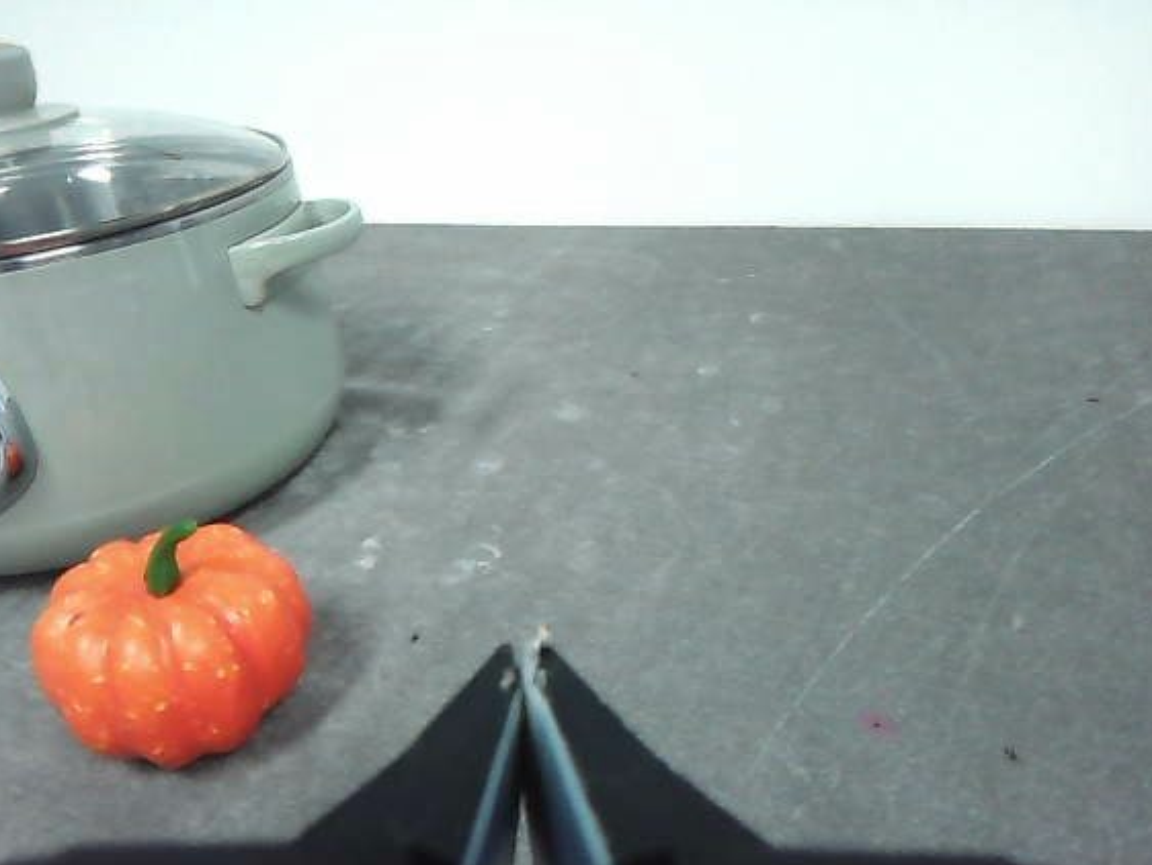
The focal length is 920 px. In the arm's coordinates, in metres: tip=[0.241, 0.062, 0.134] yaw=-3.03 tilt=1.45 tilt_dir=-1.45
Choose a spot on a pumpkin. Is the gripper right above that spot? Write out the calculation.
Pumpkin: pixel (171, 640)
Going straight down, the gripper lands: below the picture
Error right in the picture ~ -0.106 m
Error up in the picture ~ 0.114 m
Picture right, in the arm's axes = (cos(yaw), sin(yaw)) = (cos(-3.03), sin(-3.03)) = (-0.994, -0.111)
Picture up, in the arm's axes = (-sin(yaw), cos(yaw)) = (0.111, -0.994)
Move = error right * picture right + error up * picture up = -0.106 * (-0.994, -0.111) + 0.114 * (0.111, -0.994) = (0.118, -0.102) m
Target = tip + move = (0.241, 0.062) + (0.118, -0.102) = (0.359, -0.040) m
Distance to move = sqrt(0.118**2 + (-0.102)**2) = 0.156 m
Lined up (within 0.02 m)? 0.156 >= 0.02, so no
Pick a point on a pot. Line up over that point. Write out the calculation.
Pot: pixel (78, 347)
Going straight down, the gripper lands: below the picture
Error right in the picture ~ -0.159 m
Error up in the picture ~ 0.211 m
Picture right, in the arm's axes = (cos(yaw), sin(yaw)) = (cos(-3.03), sin(-3.03)) = (-0.994, -0.111)
Picture up, in the arm's axes = (-sin(yaw), cos(yaw)) = (0.111, -0.994)
Move = error right * picture right + error up * picture up = -0.159 * (-0.994, -0.111) + 0.211 * (0.111, -0.994) = (0.181, -0.192) m
Target = tip + move = (0.241, 0.062) + (0.181, -0.192) = (0.422, -0.130) m
Distance to move = sqrt(0.181**2 + (-0.192)**2) = 0.264 m
Lined up before moving (within 0.02 m)? 0.264 >= 0.02, so no
